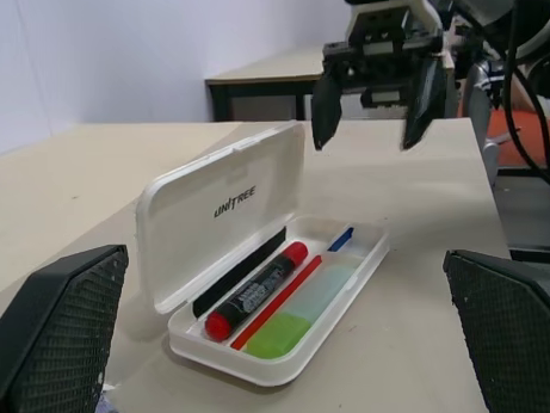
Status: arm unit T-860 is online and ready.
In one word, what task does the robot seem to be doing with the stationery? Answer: Packing
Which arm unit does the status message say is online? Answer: The arm unit that is online is T-860.
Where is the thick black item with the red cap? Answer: It is inside the open white box, next to a thin red item.
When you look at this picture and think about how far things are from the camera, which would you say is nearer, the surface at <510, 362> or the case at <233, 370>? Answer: The surface at <510, 362>.
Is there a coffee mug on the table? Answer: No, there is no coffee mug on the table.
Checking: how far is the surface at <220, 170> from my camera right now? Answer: 288 mm.
